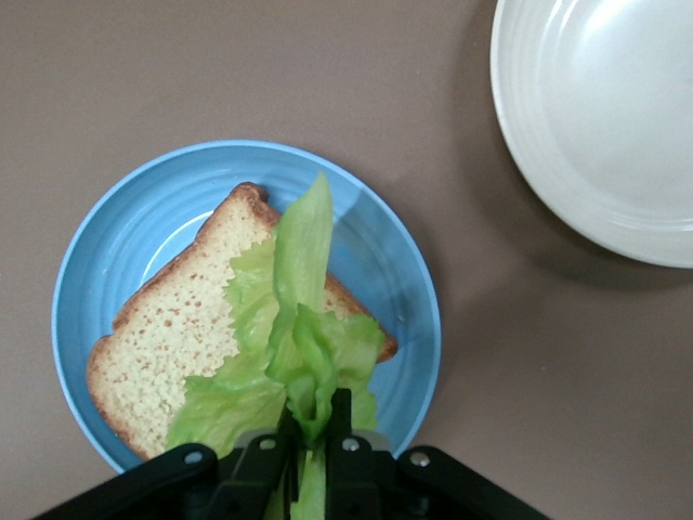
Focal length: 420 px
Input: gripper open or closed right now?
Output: It's mostly closed, with lettuce between the fingers.
Input: Could you estimate how far the spot at (81, 499) is from the camera?
Output: 95 millimeters
Input: Estimate depth: the spot at pixel (292, 348).
Output: 143 millimeters
Input: how far away is the spot at (21, 53) from the spot at pixel (292, 348)
Output: 235 millimeters
Input: distance from camera to the spot at (292, 88)?
Output: 224 millimeters
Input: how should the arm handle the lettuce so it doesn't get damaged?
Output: Pinch it lightly, since lettuce tears and bruises easily.
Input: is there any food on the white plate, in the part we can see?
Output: No, it looks empty.
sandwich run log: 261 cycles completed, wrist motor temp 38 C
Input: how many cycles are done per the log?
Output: The log says 261 cycles are completed.
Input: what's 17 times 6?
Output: 102
